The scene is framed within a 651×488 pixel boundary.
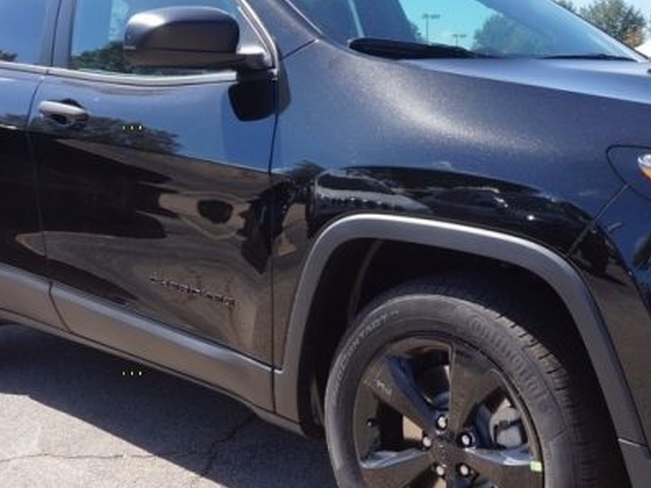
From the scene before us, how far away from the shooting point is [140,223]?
2.86 m

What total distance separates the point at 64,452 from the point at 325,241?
5.13 ft

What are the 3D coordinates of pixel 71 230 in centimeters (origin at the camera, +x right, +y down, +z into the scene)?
(-80, -4, 316)

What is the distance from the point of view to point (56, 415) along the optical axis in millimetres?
3771

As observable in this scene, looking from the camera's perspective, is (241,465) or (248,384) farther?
(241,465)

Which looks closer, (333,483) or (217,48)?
(217,48)

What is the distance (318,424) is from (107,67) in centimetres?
134

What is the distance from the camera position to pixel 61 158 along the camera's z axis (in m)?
3.15

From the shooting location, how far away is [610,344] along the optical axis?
1859 mm

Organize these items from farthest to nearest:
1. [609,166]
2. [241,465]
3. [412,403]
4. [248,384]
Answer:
[241,465], [248,384], [412,403], [609,166]

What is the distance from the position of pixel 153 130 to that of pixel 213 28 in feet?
1.43

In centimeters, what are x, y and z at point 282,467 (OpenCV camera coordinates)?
(-14, 75, 317)

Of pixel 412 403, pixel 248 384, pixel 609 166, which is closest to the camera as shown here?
pixel 609 166

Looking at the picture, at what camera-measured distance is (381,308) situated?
228cm

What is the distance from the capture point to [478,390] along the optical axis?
2110 millimetres

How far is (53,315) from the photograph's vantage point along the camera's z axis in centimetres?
339

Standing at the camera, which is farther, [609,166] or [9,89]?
[9,89]

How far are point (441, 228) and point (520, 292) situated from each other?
0.75ft

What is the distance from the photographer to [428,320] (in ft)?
7.08

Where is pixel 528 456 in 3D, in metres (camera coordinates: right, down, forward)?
(0.45, 0.47, 2.05)

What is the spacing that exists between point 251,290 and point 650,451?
1135mm

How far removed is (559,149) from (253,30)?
1.03m

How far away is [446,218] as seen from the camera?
6.88ft
